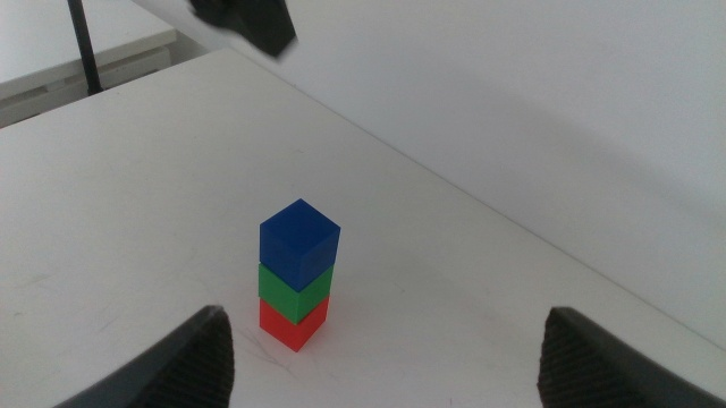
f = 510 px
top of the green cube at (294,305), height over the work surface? ~9.9 centimetres
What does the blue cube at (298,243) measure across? ~7.2 centimetres
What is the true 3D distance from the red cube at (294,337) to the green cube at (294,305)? ~5.4 centimetres
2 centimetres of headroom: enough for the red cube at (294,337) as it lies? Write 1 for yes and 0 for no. 0
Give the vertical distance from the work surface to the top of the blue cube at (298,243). ~15.5 centimetres
